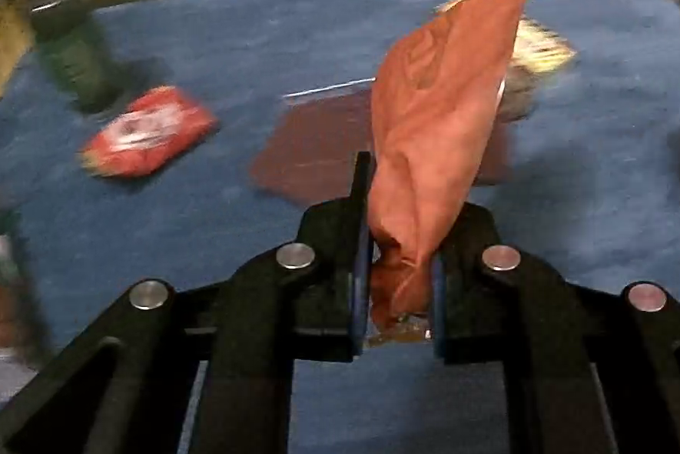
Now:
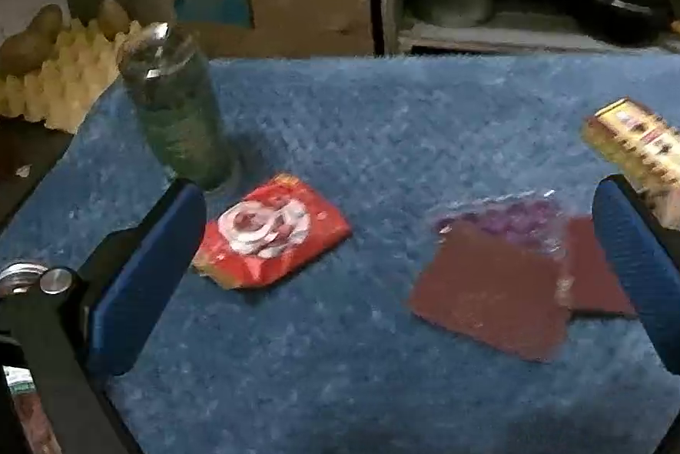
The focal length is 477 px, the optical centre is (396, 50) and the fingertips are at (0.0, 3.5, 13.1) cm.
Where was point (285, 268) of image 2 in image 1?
[161, 158]
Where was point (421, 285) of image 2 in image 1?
[262, 158]
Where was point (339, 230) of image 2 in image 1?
[205, 123]
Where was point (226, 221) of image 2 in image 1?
[116, 128]
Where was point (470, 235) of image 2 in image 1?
[312, 116]
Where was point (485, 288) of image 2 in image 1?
[316, 157]
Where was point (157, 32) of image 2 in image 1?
out of view
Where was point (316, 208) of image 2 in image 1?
[188, 106]
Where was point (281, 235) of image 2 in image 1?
[159, 132]
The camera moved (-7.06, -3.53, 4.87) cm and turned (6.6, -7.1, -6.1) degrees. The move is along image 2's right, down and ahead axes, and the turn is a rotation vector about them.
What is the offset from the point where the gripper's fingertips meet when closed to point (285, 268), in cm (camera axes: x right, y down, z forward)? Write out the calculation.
Same point in image 1: (161, 158)
Lens distortion: too large to triangulate
Depth by eye ≈ 25.4 cm
Right of the camera ≈ -6.5 cm
Down from the camera ≈ 12.8 cm
Offset = (right, down, depth) − fingertips = (-6.5, 12.8, 25.4) − (0.0, 3.5, 13.1) = (-6.5, 9.3, 12.3) cm
Between the fingers? no
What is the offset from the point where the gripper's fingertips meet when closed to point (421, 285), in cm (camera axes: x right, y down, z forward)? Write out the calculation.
Same point in image 1: (262, 158)
Lens distortion: too large to triangulate
Depth by eye ≈ 23.6 cm
Right of the camera ≈ 1.4 cm
Down from the camera ≈ 12.7 cm
Offset = (right, down, depth) − fingertips = (1.4, 12.7, 23.6) − (0.0, 3.5, 13.1) = (1.4, 9.2, 10.5) cm
Between the fingers? no
